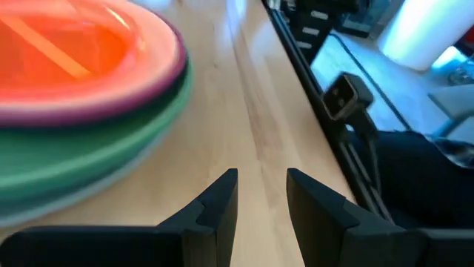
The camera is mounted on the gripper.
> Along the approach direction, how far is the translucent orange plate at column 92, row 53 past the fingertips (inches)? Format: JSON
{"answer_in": 5.0}
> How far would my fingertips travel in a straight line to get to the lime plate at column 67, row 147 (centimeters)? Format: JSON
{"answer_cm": 11.9}
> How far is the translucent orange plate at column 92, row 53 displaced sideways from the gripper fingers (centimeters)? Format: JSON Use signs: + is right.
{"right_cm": -14.0}
